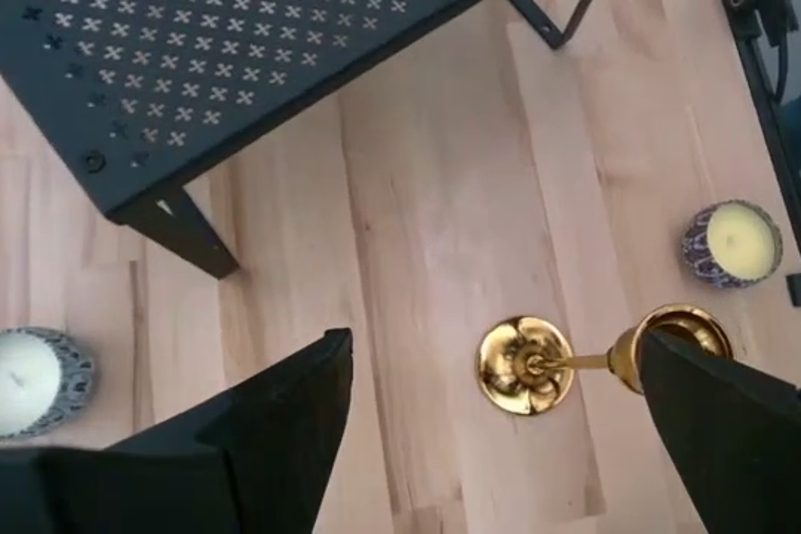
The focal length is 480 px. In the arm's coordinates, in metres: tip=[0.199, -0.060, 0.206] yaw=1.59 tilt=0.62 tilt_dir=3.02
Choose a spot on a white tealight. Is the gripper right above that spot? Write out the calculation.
White tealight: at (20, 368)
Going straight down, the gripper lands at: (442, 386)
Offset right in the picture ≈ -0.237 m
Offset up in the picture ≈ 0.008 m
Picture right, in the arm's axes = (cos(yaw), sin(yaw)) = (cos(1.59), sin(1.59)) = (-0.019, 1.000)
Picture up, in the arm's axes = (-sin(yaw), cos(yaw)) = (-1.000, -0.019)
Move = offset right × picture right + offset up × picture up = -0.237 × (-0.019, 1.000) + 0.008 × (-1.000, -0.019) = (-0.003, -0.237) m
New position = tip + move = (0.199, -0.060) + (-0.003, -0.237) = (0.196, -0.297) m
Distance to move = √((-0.003)² + (-0.237)²) = 0.237 m
Lined up (within 0.02 m)? 0.237 ≥ 0.02, so no
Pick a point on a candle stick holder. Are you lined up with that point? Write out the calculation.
Candle stick holder: at (528, 364)
Going straight down, the gripper lands at: (442, 386)
Offset right in the picture ≈ 0.058 m
Offset up in the picture ≈ 0.015 m
Picture right, in the arm's axes = (cos(yaw), sin(yaw)) = (cos(1.59), sin(1.59)) = (-0.019, 1.000)
Picture up, in the arm's axes = (-sin(yaw), cos(yaw)) = (-1.000, -0.019)
Move = offset right × picture right + offset up × picture up = 0.058 × (-0.019, 1.000) + 0.015 × (-1.000, -0.019) = (-0.016, 0.058) m
New position = tip + move = (0.199, -0.060) + (-0.016, 0.058) = (0.183, -0.002) m
Distance to move = √((-0.016)² + 0.058²) = 0.060 m
Lined up (within 0.02 m)? 0.060 ≥ 0.02, so no
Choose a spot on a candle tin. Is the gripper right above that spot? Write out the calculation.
Candle tin: at (709, 272)
Going straight down, the gripper lands at: (442, 386)
Offset right in the picture ≈ 0.186 m
Offset up in the picture ≈ 0.076 m
Picture right, in the arm's axes = (cos(yaw), sin(yaw)) = (cos(1.59), sin(1.59)) = (-0.019, 1.000)
Picture up, in the arm's axes = (-sin(yaw), cos(yaw)) = (-1.000, -0.019)
Move = offset right × picture right + offset up × picture up = 0.186 × (-0.019, 1.000) + 0.076 × (-1.000, -0.019) = (-0.080, 0.185) m
New position = tip + move = (0.199, -0.060) + (-0.080, 0.185) = (0.119, 0.125) m
Distance to move = √((-0.080)² + 0.185²) = 0.202 m
Lined up (within 0.02 m)? 0.202 ≥ 0.02, so no
